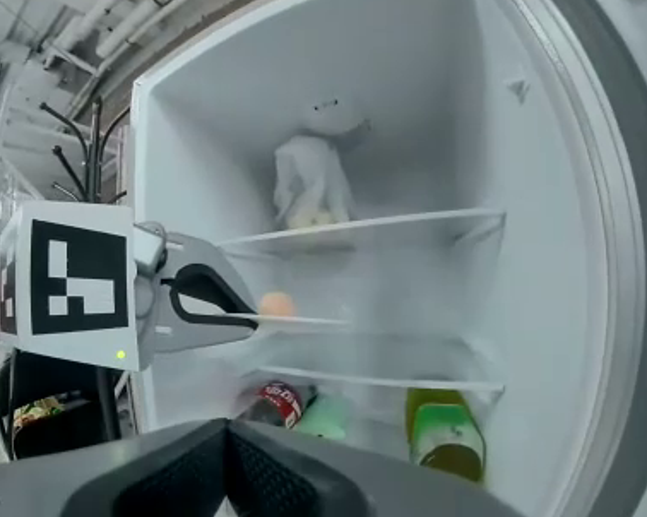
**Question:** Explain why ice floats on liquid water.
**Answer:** Ice floats because it is less dense than liquid water.

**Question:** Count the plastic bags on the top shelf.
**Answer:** One

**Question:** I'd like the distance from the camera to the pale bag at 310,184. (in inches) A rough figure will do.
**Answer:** 19 inches

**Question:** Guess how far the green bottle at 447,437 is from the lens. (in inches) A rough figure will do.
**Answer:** 12 inches

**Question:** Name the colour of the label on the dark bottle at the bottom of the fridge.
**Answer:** Red and white

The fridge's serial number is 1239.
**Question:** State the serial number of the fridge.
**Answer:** The serial number of the fridge is 1239.

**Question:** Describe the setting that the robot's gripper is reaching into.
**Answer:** It is reaching into the inside of an open white fridge with shelves.

